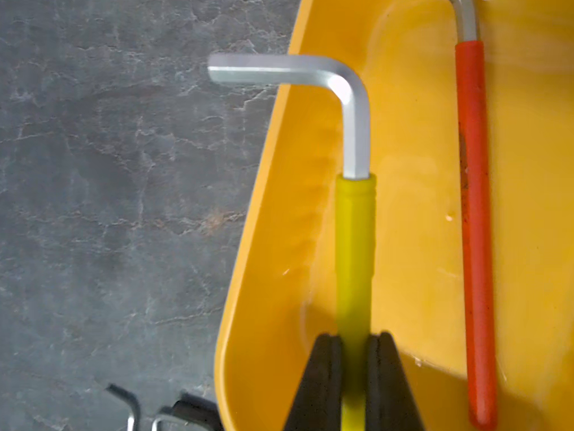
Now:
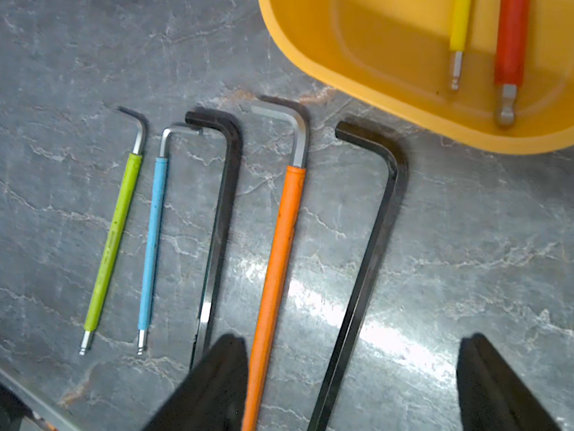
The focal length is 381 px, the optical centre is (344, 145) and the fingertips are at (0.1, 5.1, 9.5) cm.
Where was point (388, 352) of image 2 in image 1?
out of view
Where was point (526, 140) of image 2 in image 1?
out of view
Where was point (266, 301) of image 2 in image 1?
out of view
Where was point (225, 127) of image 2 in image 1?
[212, 419]
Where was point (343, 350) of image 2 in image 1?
out of view
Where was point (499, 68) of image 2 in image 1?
[471, 410]
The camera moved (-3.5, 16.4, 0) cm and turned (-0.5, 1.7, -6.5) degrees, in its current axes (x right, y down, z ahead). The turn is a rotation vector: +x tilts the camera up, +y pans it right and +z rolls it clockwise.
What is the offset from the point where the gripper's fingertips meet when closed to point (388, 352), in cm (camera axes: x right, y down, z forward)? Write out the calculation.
Same point in image 1: out of view, so can't triangulate
Depth by eye ≈ 21.7 cm
Right of the camera ≈ 2.5 cm
Down from the camera ≈ 11.0 cm
Offset = (right, down, depth) - fingertips = (2.5, 11.0, 21.7) - (0.1, 5.1, 9.5) = (2.4, 5.9, 12.2) cm
Between the fingers? no
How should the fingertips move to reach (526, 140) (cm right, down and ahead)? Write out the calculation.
Same point in image 1: out of view, so can't triangulate
Depth by eye ≈ 14.1 cm
Right of the camera = (x - centre x) · depth / focal length = (526 - 344) · 14.1 / 381 = 6.7 cm
Down from the camera = (y - centre y) · depth / focal length = (140 - 145) · 14.1 / 381 = -0.2 cm
Offset = (right, down, depth) - fingertips = (6.7, -0.2, 14.1) - (0.1, 5.1, 9.5) = (6.6, -5.3, 4.6) cm
Between the fingers? no
